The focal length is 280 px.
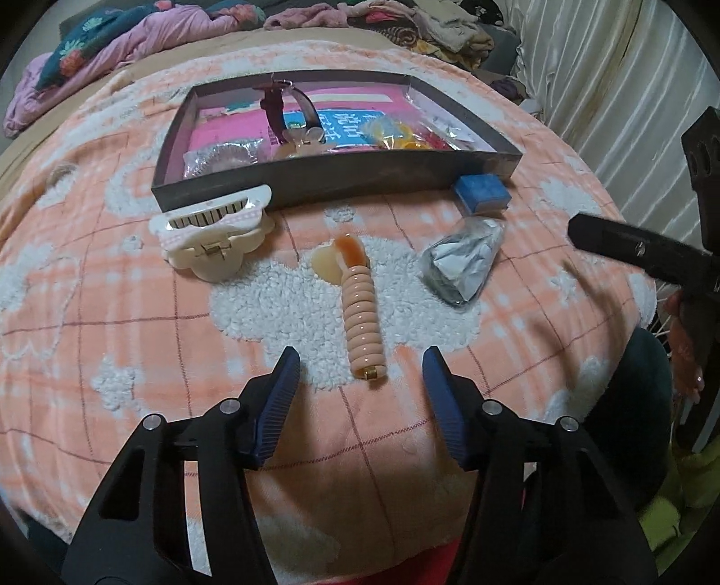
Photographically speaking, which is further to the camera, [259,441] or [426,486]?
[426,486]

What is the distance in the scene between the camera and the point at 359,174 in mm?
172

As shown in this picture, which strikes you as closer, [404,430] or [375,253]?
[404,430]

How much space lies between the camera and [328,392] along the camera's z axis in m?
0.125

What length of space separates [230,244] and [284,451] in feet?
0.347

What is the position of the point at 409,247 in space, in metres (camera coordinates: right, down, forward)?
(0.033, -0.027, 0.182)

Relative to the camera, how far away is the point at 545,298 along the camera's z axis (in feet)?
0.587

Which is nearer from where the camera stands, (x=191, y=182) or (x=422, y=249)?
(x=191, y=182)

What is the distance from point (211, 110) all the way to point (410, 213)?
0.273 metres

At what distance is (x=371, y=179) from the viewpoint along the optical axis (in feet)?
0.589

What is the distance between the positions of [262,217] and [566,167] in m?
0.462

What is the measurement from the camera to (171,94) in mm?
275

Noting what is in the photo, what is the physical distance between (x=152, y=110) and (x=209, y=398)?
1.284ft

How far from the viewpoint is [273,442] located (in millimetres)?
76

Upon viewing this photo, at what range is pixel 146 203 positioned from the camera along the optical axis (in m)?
0.161

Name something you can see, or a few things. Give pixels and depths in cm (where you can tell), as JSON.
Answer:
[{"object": "peach coil hair tie", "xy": [362, 315]}, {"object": "dark tray", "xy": [342, 173], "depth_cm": 16.7}, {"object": "clear packet", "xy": [466, 261]}, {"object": "blue box", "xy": [482, 191], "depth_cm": 19.3}]

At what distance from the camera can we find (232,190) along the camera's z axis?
142 millimetres

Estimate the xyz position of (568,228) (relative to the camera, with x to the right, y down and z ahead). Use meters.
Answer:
(0.167, -0.047, 0.172)
